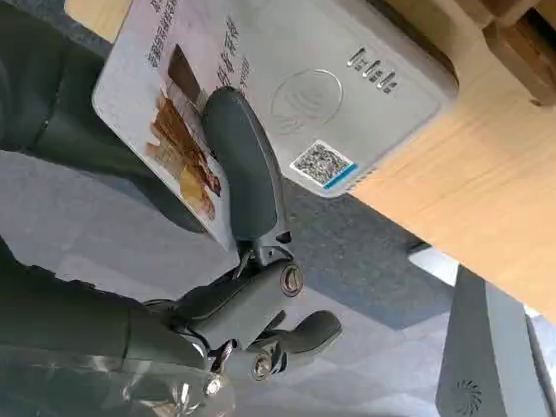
The pale wood bench at (x=531, y=191) lies at roughly 0.244 meters from the camera.
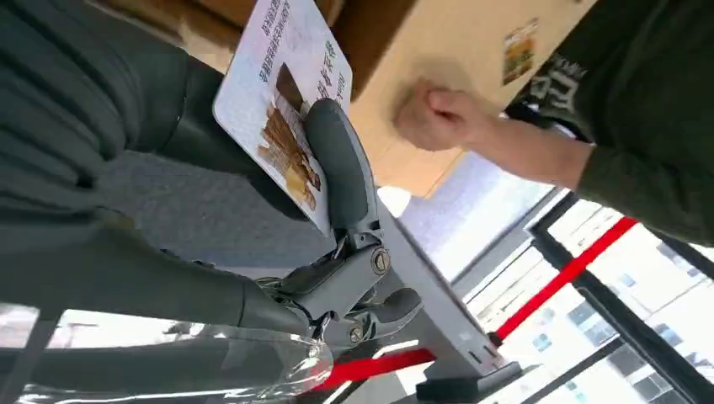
Pixel (x=556, y=60) lies at roughly 0.684 meters from the camera.
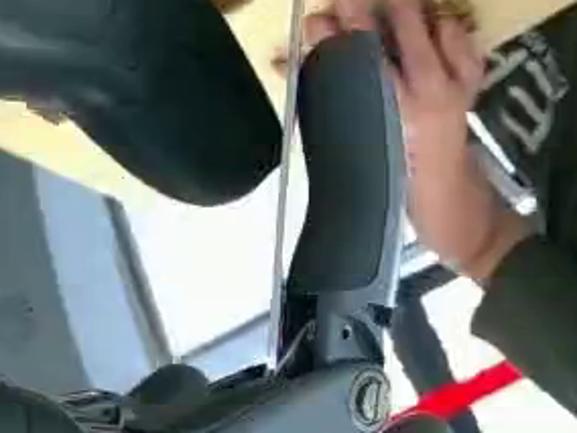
Pixel (x=19, y=356) lies at roughly 1.338 meters from the camera.
